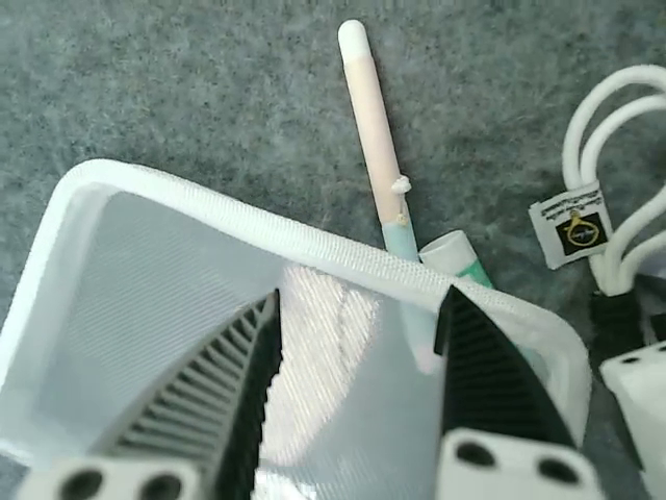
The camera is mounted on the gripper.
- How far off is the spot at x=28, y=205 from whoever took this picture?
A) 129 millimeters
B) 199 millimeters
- B
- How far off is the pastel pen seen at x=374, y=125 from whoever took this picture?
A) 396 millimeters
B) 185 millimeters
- B
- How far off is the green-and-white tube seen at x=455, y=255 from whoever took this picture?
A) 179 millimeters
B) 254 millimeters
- A
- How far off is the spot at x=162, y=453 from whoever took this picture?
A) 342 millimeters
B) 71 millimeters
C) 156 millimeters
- B
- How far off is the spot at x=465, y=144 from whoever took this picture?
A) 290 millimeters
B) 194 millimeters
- B
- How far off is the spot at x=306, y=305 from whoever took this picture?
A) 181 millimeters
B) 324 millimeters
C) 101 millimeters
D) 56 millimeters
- A
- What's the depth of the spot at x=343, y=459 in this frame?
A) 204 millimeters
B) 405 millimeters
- A
